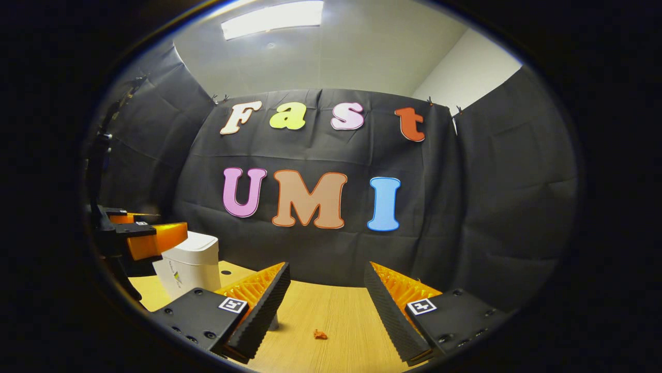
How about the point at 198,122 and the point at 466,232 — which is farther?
the point at 198,122

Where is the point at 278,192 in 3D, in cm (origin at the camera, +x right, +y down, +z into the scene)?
(-25.2, -6.2, 84.4)

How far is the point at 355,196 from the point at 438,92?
1601 mm

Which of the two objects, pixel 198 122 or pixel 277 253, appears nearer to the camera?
pixel 277 253

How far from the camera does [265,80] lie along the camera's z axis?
1461mm

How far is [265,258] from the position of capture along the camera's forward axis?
810 millimetres

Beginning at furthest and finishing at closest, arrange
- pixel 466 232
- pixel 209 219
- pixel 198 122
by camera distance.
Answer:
pixel 198 122 → pixel 209 219 → pixel 466 232

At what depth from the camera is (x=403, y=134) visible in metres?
0.880

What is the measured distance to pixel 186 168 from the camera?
3.053ft

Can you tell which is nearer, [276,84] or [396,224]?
[396,224]

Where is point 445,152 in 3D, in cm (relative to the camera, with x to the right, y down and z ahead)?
(72.9, -35.4, 83.0)

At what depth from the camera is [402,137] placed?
2.871ft

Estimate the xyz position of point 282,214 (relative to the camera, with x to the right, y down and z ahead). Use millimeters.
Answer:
(-227, 63, 824)

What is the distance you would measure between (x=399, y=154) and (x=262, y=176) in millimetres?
762

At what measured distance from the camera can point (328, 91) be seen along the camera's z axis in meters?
1.010

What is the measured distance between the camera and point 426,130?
0.888 m

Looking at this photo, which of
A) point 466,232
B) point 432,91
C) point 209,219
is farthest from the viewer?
point 432,91

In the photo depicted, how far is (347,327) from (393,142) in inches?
40.22

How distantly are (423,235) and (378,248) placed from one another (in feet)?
0.839

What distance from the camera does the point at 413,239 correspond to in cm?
77.1

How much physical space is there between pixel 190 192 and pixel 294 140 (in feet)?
2.701

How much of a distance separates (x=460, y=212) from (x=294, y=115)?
121.8 cm

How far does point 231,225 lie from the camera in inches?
32.48
